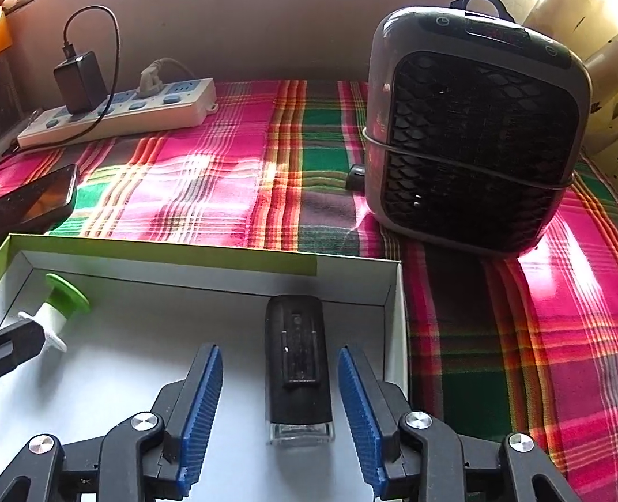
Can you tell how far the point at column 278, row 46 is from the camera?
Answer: Somewhere near 41.0 cm.
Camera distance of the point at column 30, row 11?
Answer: Approximately 33.0 cm.
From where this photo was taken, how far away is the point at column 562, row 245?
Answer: Depth: 21.2 cm.
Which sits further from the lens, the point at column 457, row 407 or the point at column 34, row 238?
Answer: It's the point at column 34, row 238.
